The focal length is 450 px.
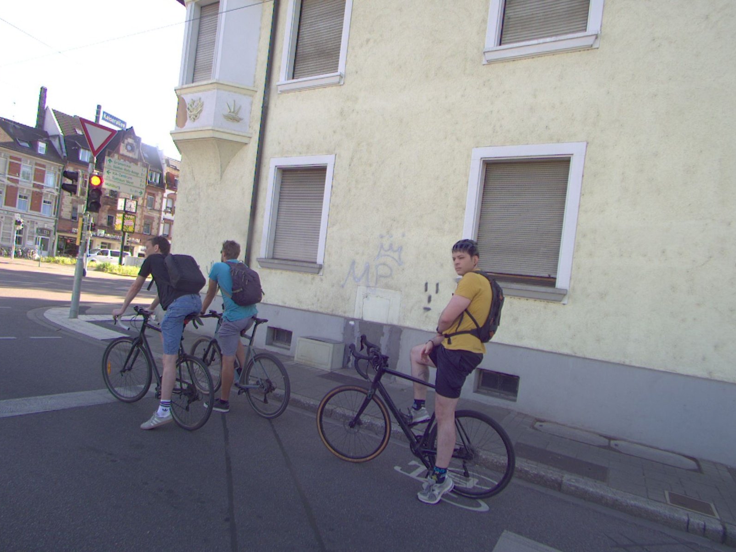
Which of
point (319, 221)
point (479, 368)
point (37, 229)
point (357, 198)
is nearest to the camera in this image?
point (479, 368)

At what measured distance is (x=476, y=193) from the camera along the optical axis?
6.87 metres

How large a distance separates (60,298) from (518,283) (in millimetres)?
13785

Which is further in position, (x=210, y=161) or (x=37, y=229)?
(x=37, y=229)

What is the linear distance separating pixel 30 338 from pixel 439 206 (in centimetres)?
706

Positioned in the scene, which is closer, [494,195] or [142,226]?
[494,195]

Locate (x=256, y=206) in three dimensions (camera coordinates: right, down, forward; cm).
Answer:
(-221, -133, 896)

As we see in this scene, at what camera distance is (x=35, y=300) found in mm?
12331

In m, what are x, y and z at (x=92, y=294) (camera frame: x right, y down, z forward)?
(-10.29, 0.65, 16.50)

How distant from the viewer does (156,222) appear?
6484cm

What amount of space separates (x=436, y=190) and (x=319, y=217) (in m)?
2.33

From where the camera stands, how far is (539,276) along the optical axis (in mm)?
6531

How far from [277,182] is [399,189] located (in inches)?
106

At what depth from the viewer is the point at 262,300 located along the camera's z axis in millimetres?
5033

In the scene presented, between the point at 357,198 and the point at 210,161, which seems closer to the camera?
the point at 357,198

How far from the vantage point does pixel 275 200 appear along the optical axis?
29.0 feet

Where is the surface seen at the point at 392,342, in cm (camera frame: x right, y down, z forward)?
(38, 102, 728)

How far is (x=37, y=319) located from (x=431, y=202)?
8.61m

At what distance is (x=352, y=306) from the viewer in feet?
25.5

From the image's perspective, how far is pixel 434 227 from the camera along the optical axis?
7149 millimetres

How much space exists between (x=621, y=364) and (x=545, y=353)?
34.8 inches

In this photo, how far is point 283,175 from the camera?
350 inches

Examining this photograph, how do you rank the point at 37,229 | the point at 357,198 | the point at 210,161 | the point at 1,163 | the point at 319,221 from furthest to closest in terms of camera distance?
1. the point at 37,229
2. the point at 1,163
3. the point at 210,161
4. the point at 319,221
5. the point at 357,198
